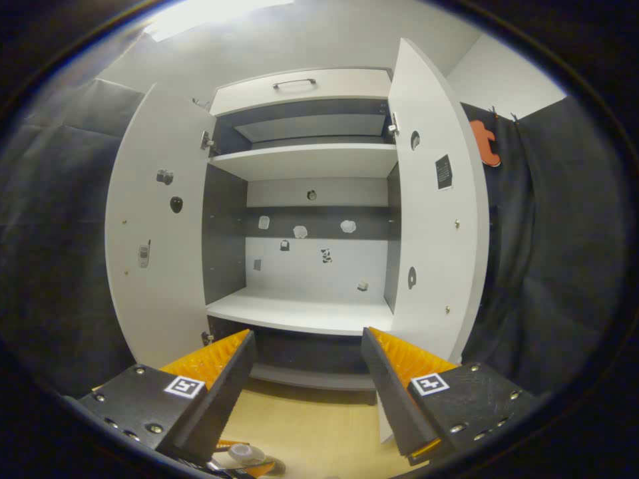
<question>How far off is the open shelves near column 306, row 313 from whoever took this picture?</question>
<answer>about 0.542 m</answer>
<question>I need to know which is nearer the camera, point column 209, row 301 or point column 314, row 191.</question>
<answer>point column 209, row 301</answer>
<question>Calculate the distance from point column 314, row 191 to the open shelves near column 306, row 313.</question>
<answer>about 0.429 m</answer>
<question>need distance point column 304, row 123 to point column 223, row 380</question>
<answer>about 0.686 m</answer>
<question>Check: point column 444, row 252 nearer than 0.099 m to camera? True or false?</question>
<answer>false</answer>
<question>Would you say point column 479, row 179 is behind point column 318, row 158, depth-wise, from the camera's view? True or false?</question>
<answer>false</answer>
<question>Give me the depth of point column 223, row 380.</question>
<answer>about 0.073 m</answer>
